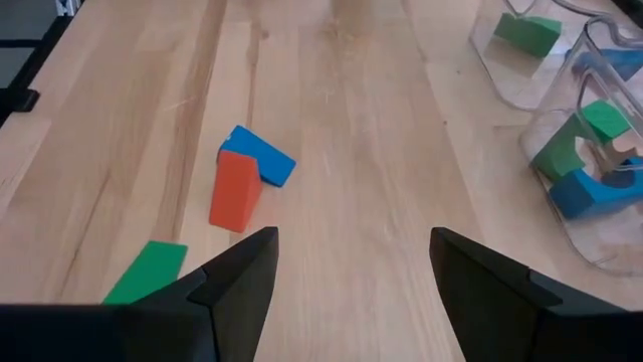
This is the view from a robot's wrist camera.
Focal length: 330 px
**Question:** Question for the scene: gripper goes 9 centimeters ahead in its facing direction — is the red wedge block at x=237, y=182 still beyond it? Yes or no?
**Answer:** Yes.

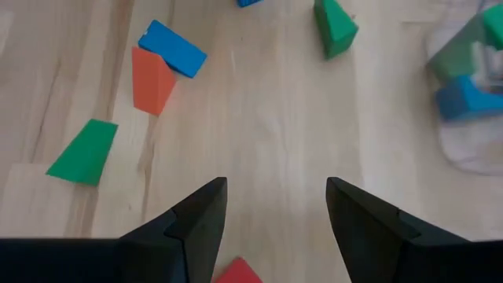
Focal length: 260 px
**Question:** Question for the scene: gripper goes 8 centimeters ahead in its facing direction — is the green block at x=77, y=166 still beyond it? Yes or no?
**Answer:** Yes.

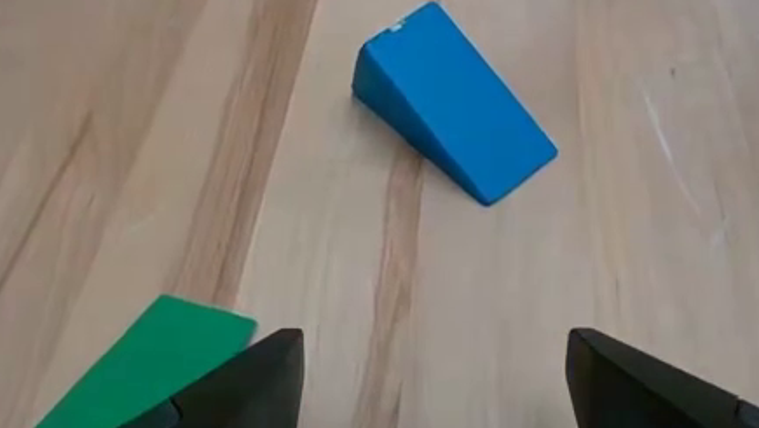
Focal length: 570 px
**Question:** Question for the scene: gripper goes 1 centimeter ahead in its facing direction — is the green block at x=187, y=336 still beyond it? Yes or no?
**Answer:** Yes.

